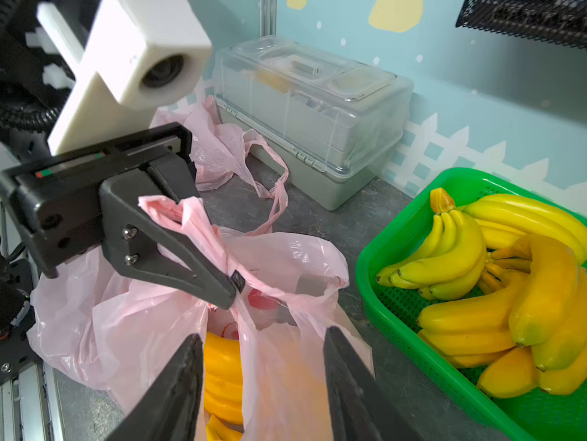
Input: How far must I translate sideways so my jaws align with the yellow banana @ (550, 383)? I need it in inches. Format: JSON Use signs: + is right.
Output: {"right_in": 12.3}
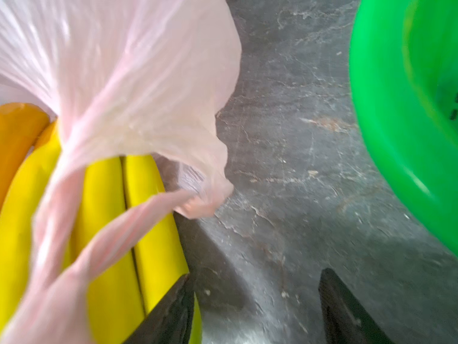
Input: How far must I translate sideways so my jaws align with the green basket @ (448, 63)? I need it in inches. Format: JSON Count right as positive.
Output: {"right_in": 5.1}
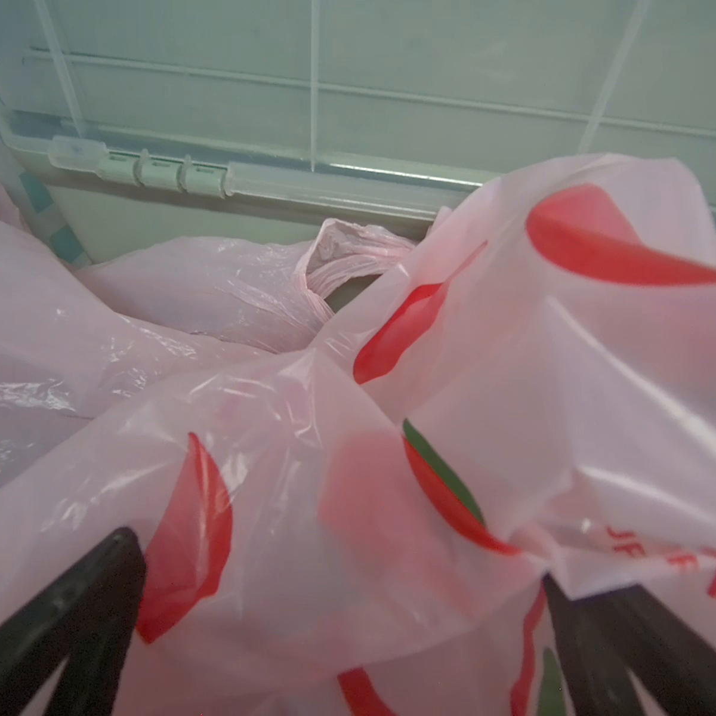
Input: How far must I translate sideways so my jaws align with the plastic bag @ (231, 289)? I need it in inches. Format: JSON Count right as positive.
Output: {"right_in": -1.9}
